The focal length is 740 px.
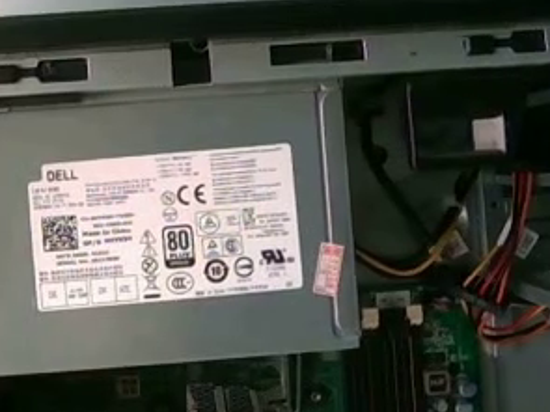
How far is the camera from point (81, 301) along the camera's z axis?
0.211 metres

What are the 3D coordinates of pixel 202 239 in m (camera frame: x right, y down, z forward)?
(-0.022, 0.010, 0.216)

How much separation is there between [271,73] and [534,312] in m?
0.215

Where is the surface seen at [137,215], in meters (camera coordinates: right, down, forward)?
(-0.040, 0.003, 0.212)

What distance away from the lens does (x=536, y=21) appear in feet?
0.712

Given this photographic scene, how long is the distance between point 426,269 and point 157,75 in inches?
8.19

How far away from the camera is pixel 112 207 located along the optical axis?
0.693 feet

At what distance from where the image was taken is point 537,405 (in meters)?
0.399

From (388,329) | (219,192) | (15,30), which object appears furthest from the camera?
(388,329)

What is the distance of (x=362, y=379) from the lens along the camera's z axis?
366 mm

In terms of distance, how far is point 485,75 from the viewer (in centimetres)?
22.4

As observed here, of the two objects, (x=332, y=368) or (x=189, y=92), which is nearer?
(x=189, y=92)

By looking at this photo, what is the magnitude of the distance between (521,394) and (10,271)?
0.933 ft

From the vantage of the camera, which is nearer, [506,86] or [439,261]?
[506,86]

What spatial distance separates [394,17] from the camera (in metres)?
0.210

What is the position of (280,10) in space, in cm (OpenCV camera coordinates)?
(0.1, -5.5, 20.4)

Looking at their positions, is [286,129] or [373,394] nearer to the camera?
[286,129]

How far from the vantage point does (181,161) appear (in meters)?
0.214

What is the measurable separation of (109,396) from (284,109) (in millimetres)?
193

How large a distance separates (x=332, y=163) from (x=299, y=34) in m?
0.039

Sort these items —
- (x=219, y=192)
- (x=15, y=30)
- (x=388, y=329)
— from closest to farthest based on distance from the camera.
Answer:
(x=15, y=30) → (x=219, y=192) → (x=388, y=329)

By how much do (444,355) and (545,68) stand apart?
0.189 meters

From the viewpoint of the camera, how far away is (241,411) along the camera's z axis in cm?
14.8
